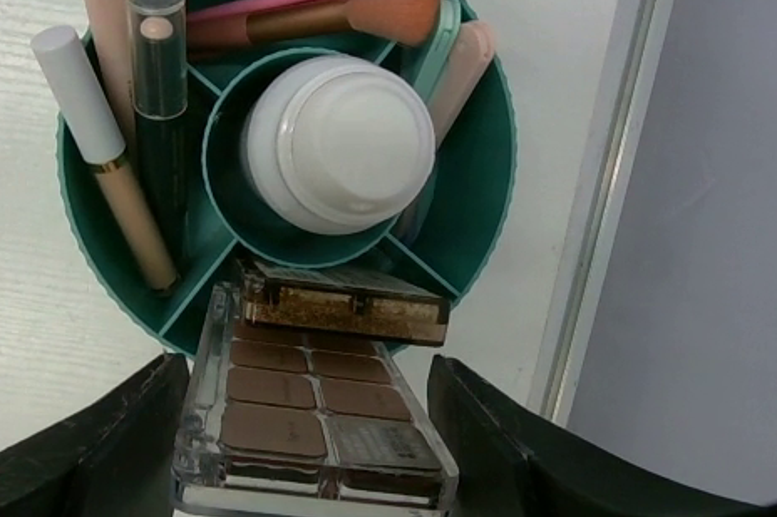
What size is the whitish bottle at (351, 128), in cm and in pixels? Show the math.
Physical size ≈ 4.2 cm
Opposite edges: (283, 220), (392, 74)
Size in the image = √((392 - 283)² + (220 - 74)²) = 182 px
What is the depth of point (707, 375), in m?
0.315
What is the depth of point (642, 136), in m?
0.353
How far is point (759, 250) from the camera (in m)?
0.297
